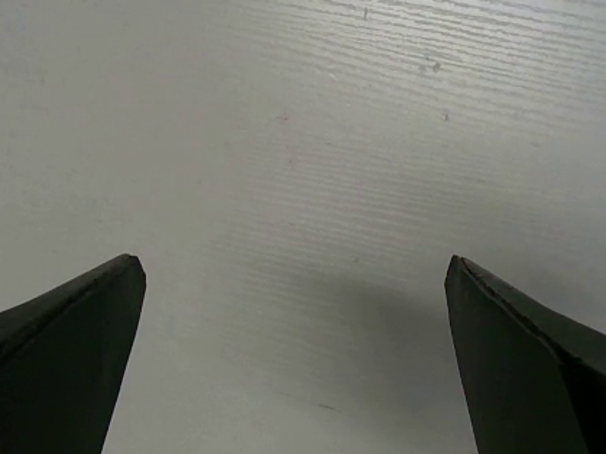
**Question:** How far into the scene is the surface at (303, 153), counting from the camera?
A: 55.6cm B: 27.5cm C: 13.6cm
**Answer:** B

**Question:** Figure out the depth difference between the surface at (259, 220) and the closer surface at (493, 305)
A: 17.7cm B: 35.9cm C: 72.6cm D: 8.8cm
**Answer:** A

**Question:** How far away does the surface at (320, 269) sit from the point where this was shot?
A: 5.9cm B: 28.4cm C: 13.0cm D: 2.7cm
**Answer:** B

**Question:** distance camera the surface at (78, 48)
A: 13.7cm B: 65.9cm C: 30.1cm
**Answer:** C

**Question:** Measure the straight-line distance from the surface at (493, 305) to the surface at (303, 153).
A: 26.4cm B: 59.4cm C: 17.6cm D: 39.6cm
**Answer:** C

